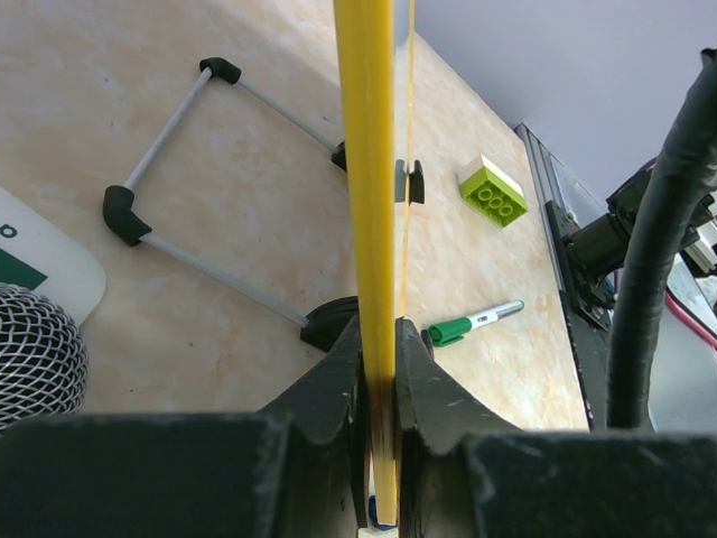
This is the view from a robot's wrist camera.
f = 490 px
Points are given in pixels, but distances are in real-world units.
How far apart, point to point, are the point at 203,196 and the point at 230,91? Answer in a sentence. The estimated distance from the point at 230,91 to the point at 203,196 is 9.5cm.
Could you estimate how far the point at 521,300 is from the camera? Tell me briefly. The point at 521,300 appears at a camera distance of 40.6cm.
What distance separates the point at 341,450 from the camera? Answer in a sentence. From where the picture was taken, the point at 341,450 is about 7.4cm away.
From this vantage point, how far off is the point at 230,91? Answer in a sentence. The distance from the camera to the point at 230,91 comes out to 30.0cm.
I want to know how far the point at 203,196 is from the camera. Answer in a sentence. The range from the camera to the point at 203,196 is 24.0cm.
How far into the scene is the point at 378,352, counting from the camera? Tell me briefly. The point at 378,352 sits 9.5cm from the camera.
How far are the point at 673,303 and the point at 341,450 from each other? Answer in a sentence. Going straight from the point at 673,303 to the point at 341,450 covers 90.9cm.
